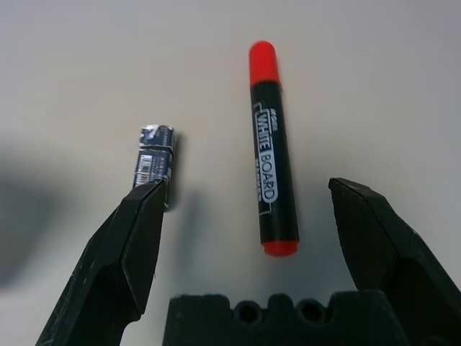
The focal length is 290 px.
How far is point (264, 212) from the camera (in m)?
0.144
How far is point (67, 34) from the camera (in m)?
0.181
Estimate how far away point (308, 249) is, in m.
0.141
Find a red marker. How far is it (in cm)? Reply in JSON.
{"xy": [276, 198], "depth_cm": 14.4}
